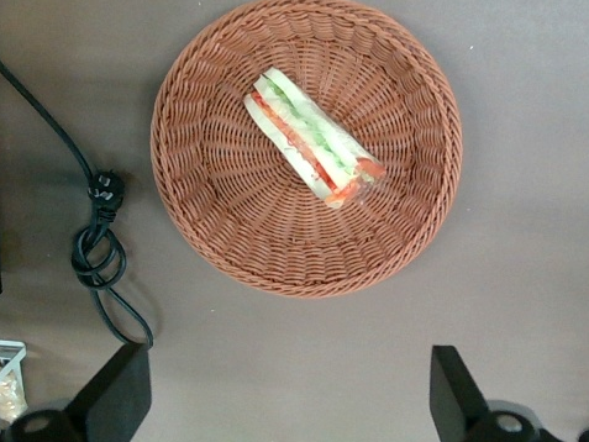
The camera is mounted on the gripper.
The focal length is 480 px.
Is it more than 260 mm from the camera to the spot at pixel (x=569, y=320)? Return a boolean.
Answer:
true
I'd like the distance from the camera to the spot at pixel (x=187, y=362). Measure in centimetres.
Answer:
That's 62.2 cm.
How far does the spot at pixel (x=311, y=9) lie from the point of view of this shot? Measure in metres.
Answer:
It's about 0.398 m away.
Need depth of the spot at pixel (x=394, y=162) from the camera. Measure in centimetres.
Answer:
It's roughly 48.1 cm from the lens.
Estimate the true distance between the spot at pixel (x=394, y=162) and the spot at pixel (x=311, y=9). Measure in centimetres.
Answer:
My estimate is 17.0 cm.
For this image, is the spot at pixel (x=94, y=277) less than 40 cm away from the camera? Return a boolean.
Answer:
false
